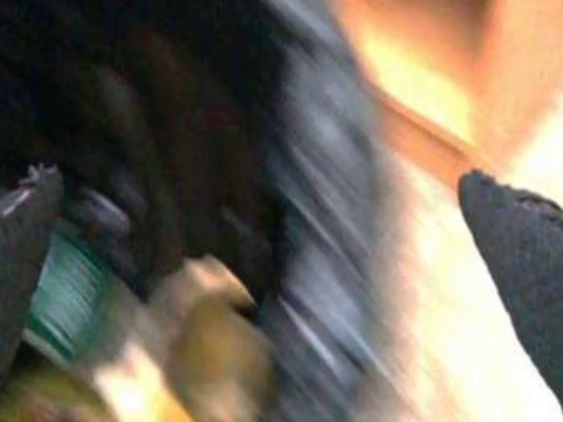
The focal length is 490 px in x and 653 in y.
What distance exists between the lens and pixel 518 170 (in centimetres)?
53.1

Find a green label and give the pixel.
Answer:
(72, 299)

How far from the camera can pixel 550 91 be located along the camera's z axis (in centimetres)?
55.7

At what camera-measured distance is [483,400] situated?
414 mm

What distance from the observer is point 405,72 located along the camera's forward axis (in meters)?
0.512

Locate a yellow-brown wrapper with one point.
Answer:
(184, 369)

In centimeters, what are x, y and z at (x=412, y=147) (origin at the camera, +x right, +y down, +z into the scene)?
(13.3, -4.9, 52.5)

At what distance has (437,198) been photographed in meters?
0.518

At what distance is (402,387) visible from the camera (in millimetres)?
424

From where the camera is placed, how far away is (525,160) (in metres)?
0.538

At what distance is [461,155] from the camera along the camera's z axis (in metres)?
0.497
